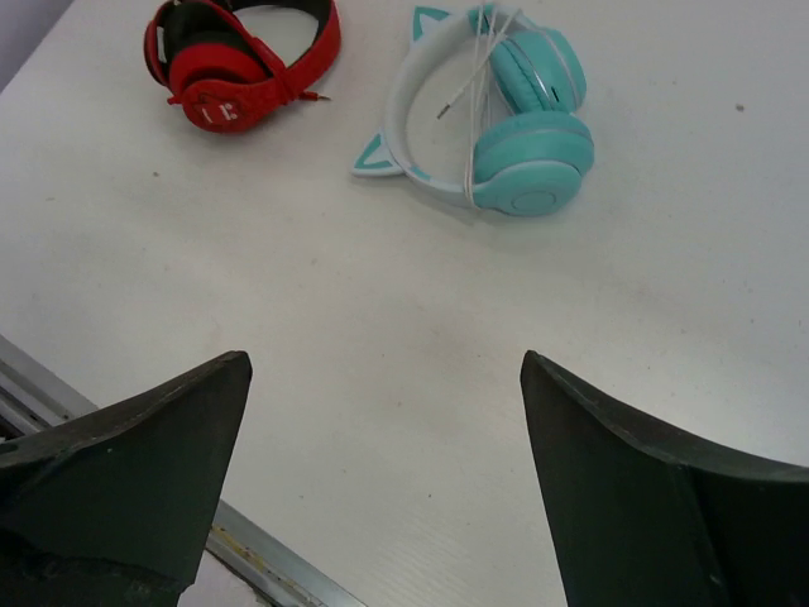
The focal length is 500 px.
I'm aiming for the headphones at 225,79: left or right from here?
From the hand's current position, the headphones at 225,79 is to the left.

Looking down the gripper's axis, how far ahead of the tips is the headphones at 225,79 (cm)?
In the gripper's forward direction, the gap from the tips to the headphones at 225,79 measures 33.4cm.

